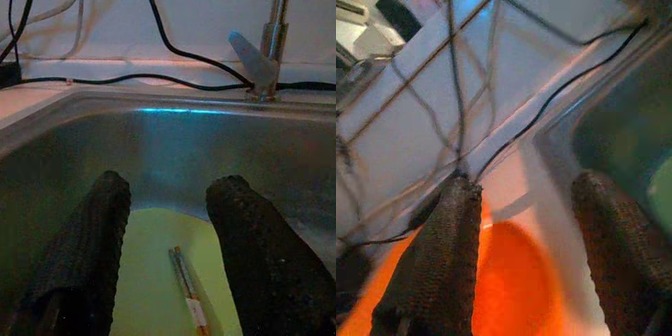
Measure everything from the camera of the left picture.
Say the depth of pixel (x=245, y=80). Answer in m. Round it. 0.37 m
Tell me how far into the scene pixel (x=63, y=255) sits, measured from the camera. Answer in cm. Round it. 6 cm
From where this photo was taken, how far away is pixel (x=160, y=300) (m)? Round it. 0.29 m
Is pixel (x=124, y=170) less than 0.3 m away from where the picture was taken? nope
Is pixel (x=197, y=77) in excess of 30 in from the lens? nope
